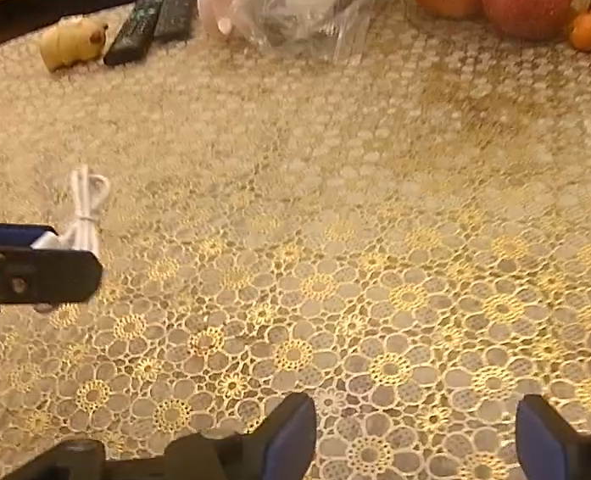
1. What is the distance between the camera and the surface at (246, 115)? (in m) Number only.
0.491
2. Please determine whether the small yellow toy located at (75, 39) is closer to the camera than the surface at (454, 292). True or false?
false
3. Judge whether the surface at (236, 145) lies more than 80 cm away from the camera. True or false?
false
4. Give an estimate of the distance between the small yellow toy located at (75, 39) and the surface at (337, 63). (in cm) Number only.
29.2
